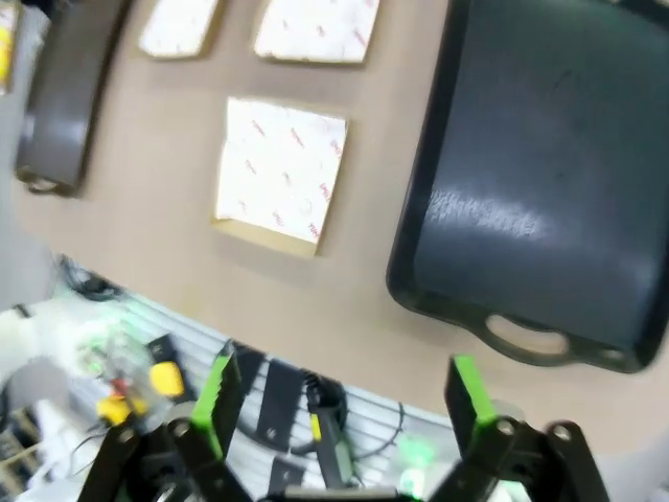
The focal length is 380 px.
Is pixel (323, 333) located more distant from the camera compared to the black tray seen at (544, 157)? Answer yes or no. Yes
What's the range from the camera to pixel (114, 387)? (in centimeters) 67.0 cm
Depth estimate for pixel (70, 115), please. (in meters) 0.496 m
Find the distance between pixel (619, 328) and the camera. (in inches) 11.7 in
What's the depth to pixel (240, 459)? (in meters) 0.638 m
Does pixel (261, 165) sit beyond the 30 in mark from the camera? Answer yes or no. No
